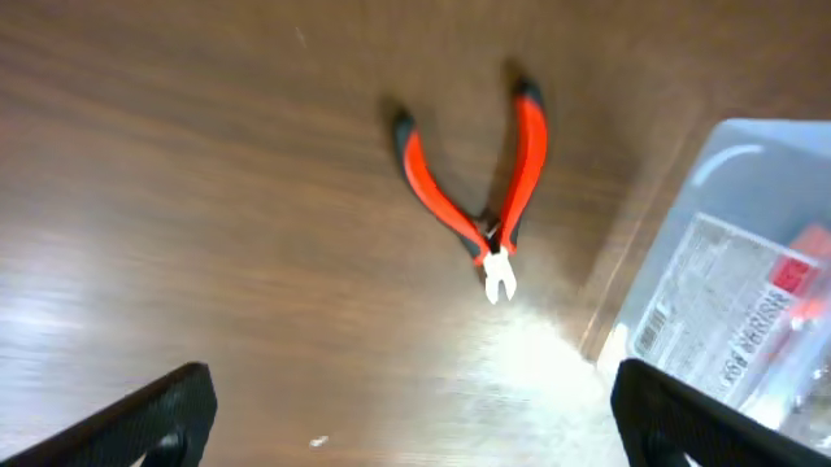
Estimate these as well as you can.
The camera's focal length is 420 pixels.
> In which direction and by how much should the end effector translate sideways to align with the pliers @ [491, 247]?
3.8 cm right
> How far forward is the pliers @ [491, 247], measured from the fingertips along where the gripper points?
11.8 cm
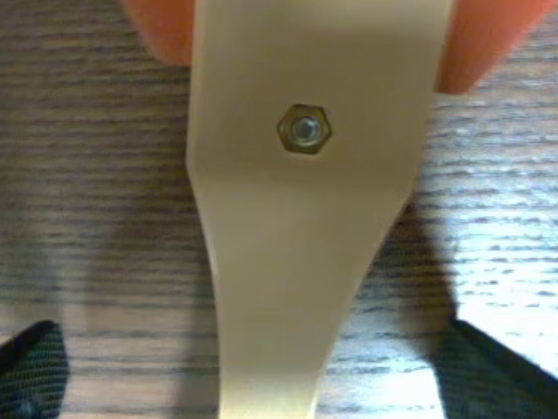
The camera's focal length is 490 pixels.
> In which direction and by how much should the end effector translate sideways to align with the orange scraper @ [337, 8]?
1.2 cm right
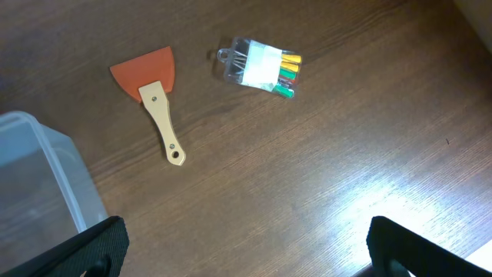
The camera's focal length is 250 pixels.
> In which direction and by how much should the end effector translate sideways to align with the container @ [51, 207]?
28.2 cm left
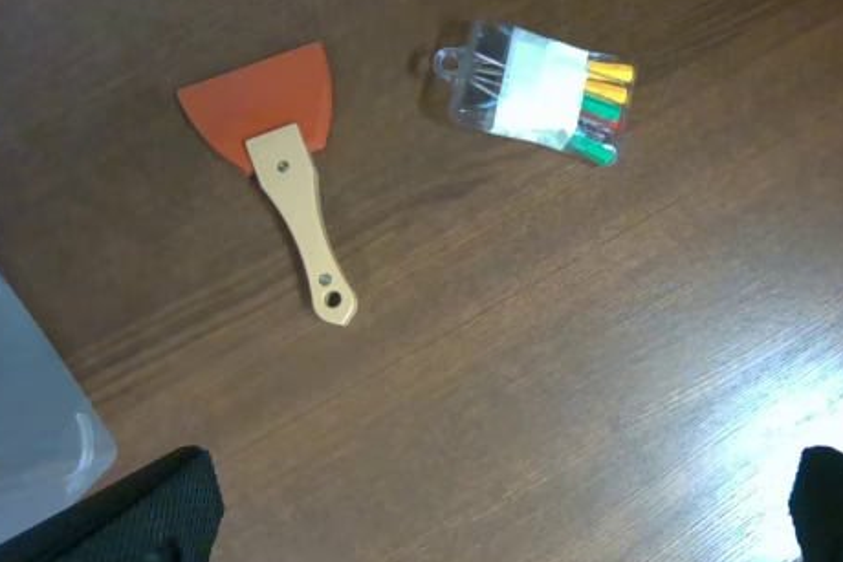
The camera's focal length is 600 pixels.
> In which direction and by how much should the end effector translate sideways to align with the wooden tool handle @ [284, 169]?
13.5 cm left
